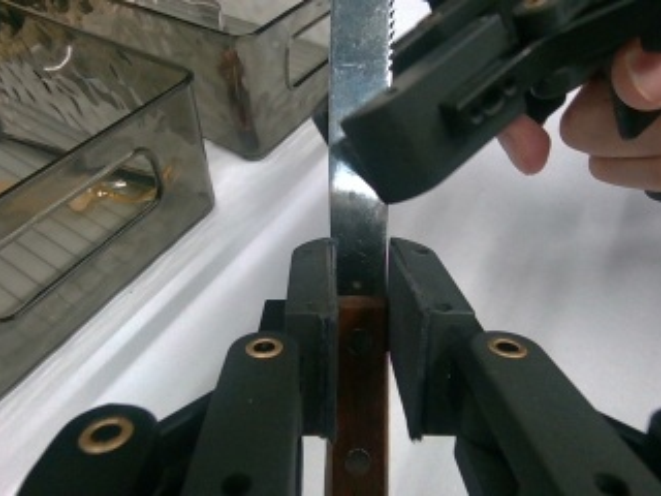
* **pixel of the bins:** (x=38, y=207)
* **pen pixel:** not in the image
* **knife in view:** yes
